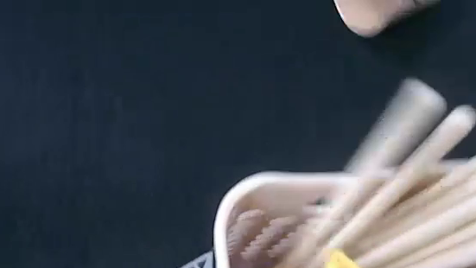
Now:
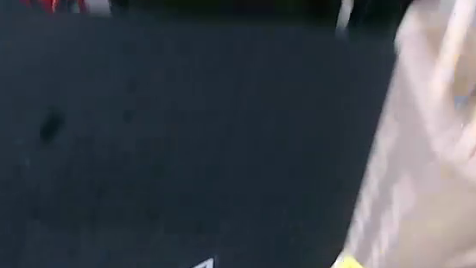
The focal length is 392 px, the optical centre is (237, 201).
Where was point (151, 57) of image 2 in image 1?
out of view
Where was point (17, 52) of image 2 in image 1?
out of view
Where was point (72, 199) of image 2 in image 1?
out of view
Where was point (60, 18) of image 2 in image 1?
out of view
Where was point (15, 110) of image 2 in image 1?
out of view
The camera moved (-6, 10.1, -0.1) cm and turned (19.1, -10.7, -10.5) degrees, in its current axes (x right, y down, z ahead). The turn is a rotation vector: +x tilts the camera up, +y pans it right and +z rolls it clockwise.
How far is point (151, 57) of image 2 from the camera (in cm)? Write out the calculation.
Match in image 1: out of view, so can't triangulate
Depth ≈ 37.9 cm
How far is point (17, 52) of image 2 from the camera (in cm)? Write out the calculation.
Match in image 1: out of view, so can't triangulate
Depth ≈ 39.3 cm
